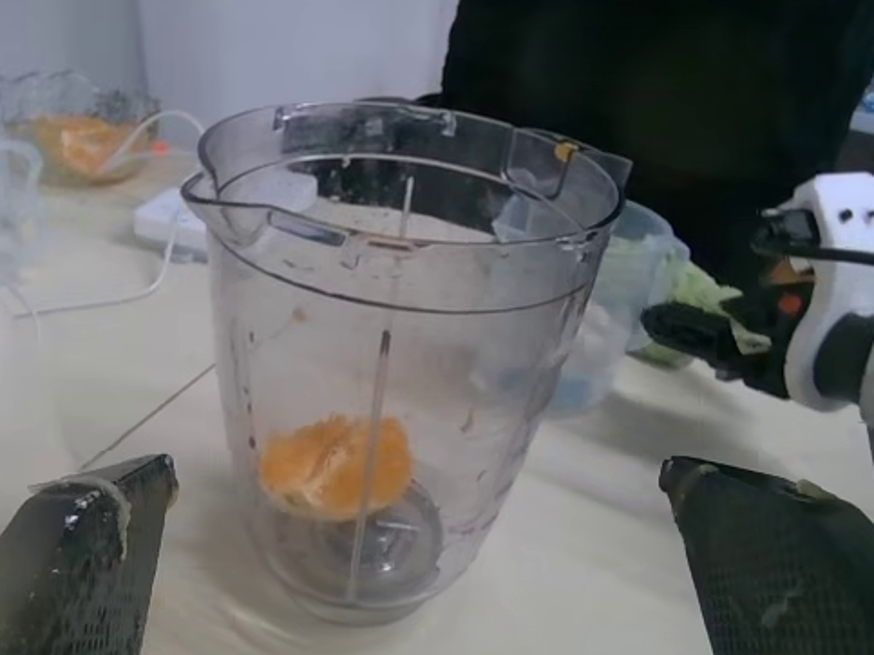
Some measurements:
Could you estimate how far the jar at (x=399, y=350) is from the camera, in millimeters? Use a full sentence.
The jar at (x=399, y=350) is at a depth of 188 millimeters.
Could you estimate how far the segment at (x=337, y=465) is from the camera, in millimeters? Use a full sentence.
The segment at (x=337, y=465) is at a depth of 222 millimeters.
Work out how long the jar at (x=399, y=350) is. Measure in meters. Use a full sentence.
Measured end to end, the jar at (x=399, y=350) is approximately 0.183 meters.
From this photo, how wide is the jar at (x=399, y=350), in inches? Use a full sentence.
To grasp the jar at (x=399, y=350), the gripper must open about 4.5 inches.
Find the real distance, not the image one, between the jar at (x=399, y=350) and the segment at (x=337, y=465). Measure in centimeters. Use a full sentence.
Measured point to point, the jar at (x=399, y=350) and the segment at (x=337, y=465) are 5.0 centimeters apart.
